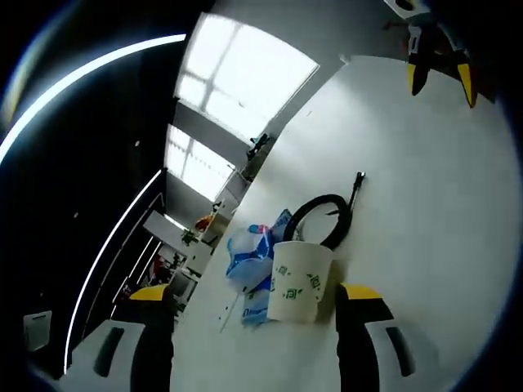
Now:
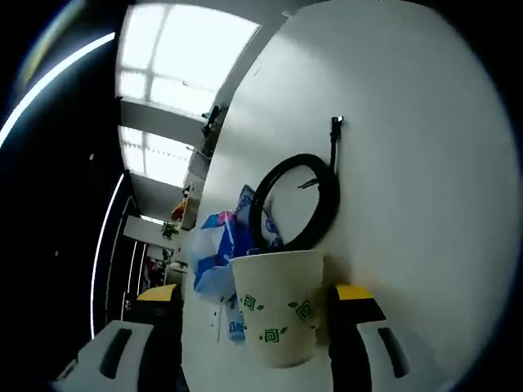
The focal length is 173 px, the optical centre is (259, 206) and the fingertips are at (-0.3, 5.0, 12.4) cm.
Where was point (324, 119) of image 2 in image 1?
[353, 171]
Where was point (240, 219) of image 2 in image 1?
[275, 233]
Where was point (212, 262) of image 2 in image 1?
[248, 256]
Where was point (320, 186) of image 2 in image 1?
[339, 216]
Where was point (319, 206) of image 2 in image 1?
[336, 228]
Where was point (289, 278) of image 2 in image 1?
[313, 260]
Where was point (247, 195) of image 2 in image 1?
[285, 216]
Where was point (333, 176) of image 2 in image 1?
[349, 212]
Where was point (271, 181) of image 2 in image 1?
[306, 210]
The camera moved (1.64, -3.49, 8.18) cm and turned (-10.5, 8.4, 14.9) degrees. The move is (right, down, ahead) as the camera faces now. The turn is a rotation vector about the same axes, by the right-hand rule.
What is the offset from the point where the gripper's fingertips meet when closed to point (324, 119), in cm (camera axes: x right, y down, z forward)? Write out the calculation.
In image 1: (353, 171)
Lens distortion: too large to triangulate
Depth ≈ 19.4 cm
Right of the camera ≈ 8.5 cm
Down from the camera ≈ -11.4 cm
From the fingertips = (right, down, depth) - fingertips = (8.5, -11.4, 19.4) - (-0.3, 5.0, 12.4) = (8.8, -16.4, 7.0) cm
If I closed now, would that point be between the fingertips? no
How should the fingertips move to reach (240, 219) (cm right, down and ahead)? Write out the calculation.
In image 1: (275, 233)
Lens distortion: small
With the camera's turn undone = (275, 233) rotated by (10.5, -8.4, -14.9) degrees = (252, 200)
Shift in y = 200 - 219 = -19 px
Pixels from centre = 200 - 206 = -6 px
Depth = (focal length × move down - pixels from centre × move ahead) / shift = (173 × (-3.49) - (-6) × 8.18) / (-19) = (-603.77 - (-49.08)) / (-19) = -554.69 / (-19) = 29.2 cm
Right of the camera = (x - centre x) × depth / focal length = (240 - 259) × 29.2 / 173 = -3.2 cm
Down from the camera = (y - centre y) × depth / focal length = (219 - 206) × 29.2 / 173 = 2.2 cm
From the fingertips = (right, down, depth) - fingertips = (-3.2, 2.2, 29.2) - (-0.3, 5.0, 12.4) = (-2.9, -2.8, 16.8) cm
If I closed now, would that point be between the fingertips? no
